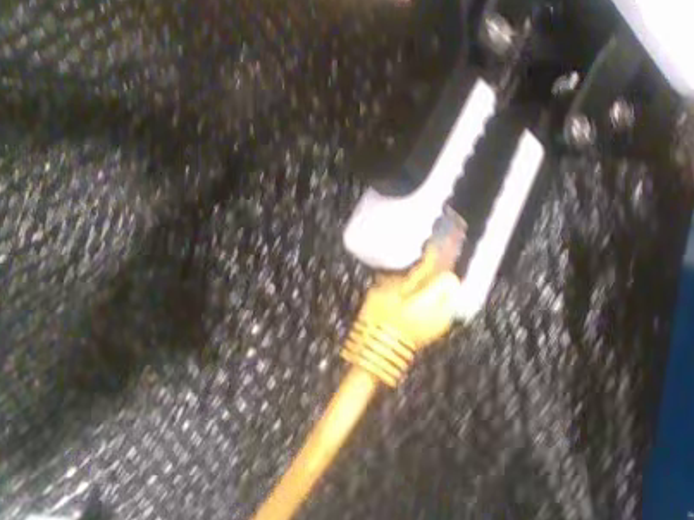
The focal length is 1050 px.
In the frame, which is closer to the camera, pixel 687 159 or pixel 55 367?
pixel 55 367

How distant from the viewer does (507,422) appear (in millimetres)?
561

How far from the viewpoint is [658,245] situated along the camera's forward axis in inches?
23.36

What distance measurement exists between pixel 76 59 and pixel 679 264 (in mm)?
345

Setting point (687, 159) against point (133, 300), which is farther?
point (687, 159)

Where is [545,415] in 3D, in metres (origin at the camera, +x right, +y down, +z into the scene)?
(0.108, 0.085, 0.567)

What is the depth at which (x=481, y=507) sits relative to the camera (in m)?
0.55

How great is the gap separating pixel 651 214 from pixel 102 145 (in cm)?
30.4

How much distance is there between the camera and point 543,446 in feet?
1.86

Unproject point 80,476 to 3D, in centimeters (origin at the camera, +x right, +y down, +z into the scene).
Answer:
(-12.4, 10.1, 49.8)

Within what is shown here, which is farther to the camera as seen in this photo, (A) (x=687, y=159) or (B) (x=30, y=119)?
(A) (x=687, y=159)

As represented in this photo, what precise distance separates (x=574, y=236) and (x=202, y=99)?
0.21 metres

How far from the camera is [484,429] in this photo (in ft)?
1.83

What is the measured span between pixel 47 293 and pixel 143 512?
11.3 centimetres

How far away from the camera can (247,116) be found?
0.54 m

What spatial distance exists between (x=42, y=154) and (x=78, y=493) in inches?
6.32

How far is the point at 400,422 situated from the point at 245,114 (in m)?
0.18

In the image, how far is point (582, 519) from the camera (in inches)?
22.38

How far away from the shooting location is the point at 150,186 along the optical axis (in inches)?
20.53

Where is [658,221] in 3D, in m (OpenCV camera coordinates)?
(0.179, -0.022, 0.595)

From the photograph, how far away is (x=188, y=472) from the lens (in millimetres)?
511
